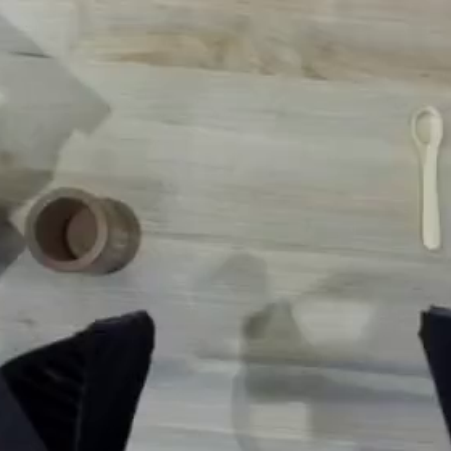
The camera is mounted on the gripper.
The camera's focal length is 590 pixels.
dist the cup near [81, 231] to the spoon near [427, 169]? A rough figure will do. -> Around 27 centimetres, point to point.
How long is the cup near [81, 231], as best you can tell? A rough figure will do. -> I'd put the cup near [81, 231] at 8 centimetres.
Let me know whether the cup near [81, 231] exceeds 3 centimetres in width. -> yep
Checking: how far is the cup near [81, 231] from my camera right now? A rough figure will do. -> It's roughly 44 centimetres from the lens.
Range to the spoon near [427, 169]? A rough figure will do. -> About 46 centimetres from the camera.
